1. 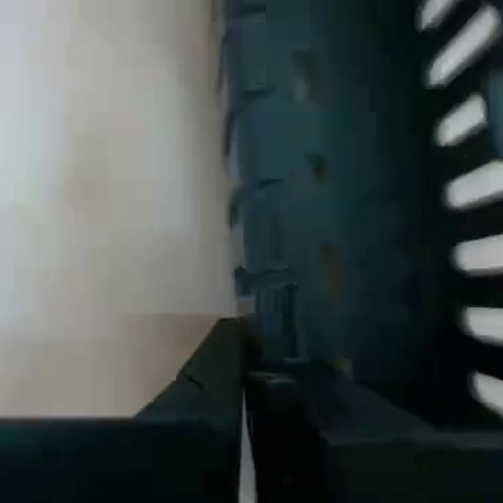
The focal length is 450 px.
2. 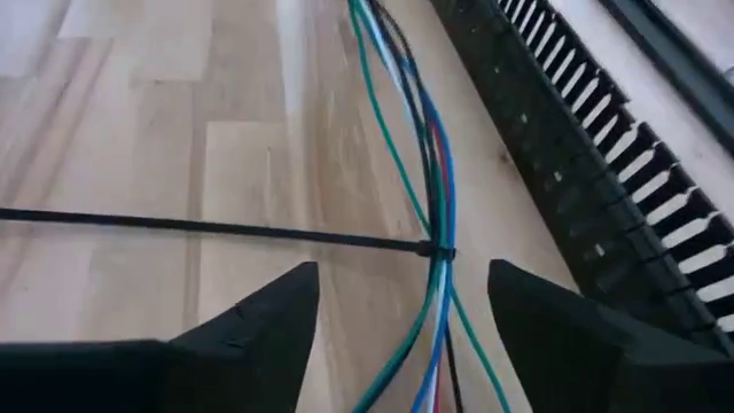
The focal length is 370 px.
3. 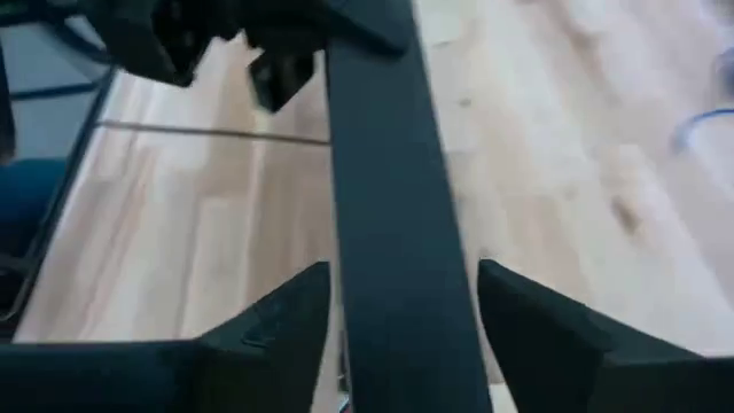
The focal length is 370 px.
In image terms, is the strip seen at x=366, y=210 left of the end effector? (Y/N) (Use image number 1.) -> N
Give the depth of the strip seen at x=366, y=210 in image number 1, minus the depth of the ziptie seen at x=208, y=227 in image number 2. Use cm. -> -5.5
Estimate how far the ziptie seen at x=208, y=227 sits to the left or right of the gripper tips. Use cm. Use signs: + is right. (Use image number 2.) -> -8.5
